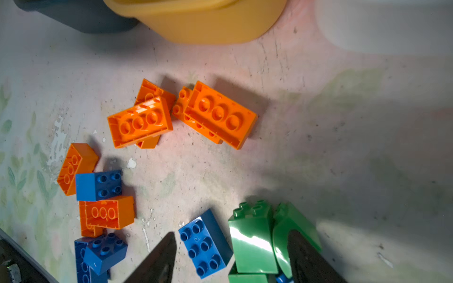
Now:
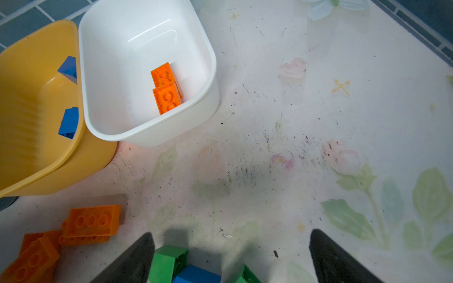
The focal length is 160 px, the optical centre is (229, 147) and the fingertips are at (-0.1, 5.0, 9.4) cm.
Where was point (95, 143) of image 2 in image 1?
out of view
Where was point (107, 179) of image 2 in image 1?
[243, 63]
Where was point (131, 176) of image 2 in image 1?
[280, 80]
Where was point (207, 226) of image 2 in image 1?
[359, 226]
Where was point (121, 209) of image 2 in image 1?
[255, 121]
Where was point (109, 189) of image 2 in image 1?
[240, 79]
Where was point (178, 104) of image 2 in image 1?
out of view
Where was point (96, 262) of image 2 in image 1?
[201, 156]
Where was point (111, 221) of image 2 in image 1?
[241, 131]
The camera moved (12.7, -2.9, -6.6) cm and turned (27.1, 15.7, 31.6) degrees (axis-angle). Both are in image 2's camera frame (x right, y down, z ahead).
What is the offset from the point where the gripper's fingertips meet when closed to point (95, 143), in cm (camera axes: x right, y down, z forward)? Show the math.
Match in image 1: out of view, so can't triangulate
Depth: about 20.1 cm
Right of the camera: about -17.0 cm
Down from the camera: about -0.4 cm
Offset = (right, down, depth) - fingertips = (-17.0, -0.4, 20.1) - (-0.1, 5.0, 9.4) = (-16.9, -5.4, 10.7) cm
Would closing now pinch that exact spot? no
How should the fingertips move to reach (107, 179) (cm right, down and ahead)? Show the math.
Match in image 1: (243, 63)
Lens distortion: small
With the camera's turn undone = (243, 63) rotated by (-27.1, -15.7, -31.6) degrees = (178, 157)
Shift in x = 178 - 107 = 71 px
Pixels from centre = 178 - 229 = -51 px
Depth = (focal length * move right - pixels from centre * move ahead) / shift = (160 * 12.7 - (-51) * (-6.6)) / 71 = (2032 - 336.6) / 71 = 1695.4 / 71 = 23.9 cm
Right of the camera: about -18.4 cm
Down from the camera: about 4.5 cm
Offset = (right, down, depth) - fingertips = (-18.4, 4.5, 23.9) - (-0.1, 5.0, 9.4) = (-18.3, -0.5, 14.5) cm
Would closing now pinch that exact spot? no
